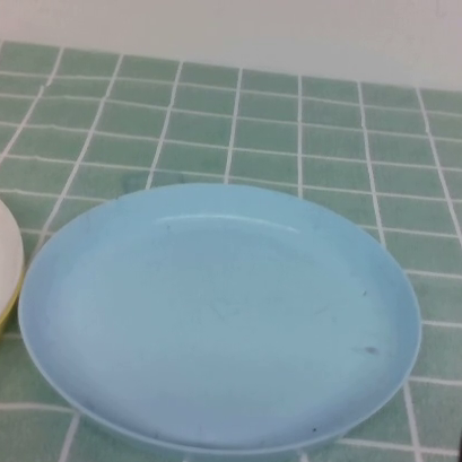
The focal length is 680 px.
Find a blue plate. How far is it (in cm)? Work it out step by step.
Pixel: (219, 311)
Edge pixels: (18, 320), (421, 320)
Span in pixels = 421 − 18 = 403 px
Actual span ≈ 19.0 cm
Distance from the camera = focal length × actual span / span in pixels = 680 × 19.0 / 403 = 32.1 cm
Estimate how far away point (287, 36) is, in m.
0.556
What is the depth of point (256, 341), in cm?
33.1
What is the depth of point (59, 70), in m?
0.543
